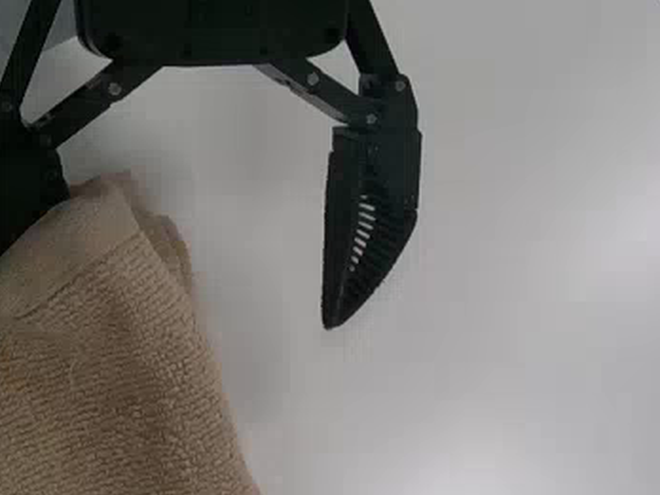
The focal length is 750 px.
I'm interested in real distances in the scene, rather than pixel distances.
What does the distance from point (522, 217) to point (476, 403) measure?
0.126 meters

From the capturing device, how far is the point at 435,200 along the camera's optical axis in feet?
1.439

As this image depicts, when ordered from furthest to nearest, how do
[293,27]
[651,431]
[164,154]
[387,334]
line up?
[651,431] → [387,334] → [164,154] → [293,27]

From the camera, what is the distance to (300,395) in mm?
353

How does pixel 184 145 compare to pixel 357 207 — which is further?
pixel 184 145

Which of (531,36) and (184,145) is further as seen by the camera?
(531,36)

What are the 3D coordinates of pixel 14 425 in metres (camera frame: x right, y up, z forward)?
(-0.107, -0.061, 0.240)

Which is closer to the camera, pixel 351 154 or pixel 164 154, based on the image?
pixel 351 154

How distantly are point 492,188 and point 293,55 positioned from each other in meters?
0.254

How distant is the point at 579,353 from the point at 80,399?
1.116 feet

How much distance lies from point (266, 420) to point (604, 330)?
26.8 centimetres

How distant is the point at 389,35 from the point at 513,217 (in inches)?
5.25

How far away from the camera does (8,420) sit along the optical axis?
23.9 centimetres

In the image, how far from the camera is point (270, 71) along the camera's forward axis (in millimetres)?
255

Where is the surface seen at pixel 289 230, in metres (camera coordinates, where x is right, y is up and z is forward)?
(-0.021, 0.008, 0.370)

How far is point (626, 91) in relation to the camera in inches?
23.15

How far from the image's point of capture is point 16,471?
239 millimetres

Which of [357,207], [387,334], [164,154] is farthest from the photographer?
[387,334]

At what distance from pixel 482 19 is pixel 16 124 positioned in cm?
35.0

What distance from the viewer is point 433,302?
0.420 metres

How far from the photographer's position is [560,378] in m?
0.472

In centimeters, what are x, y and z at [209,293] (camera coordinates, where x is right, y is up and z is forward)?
(-5.5, -2.1, 33.4)

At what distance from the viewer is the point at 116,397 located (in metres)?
0.254
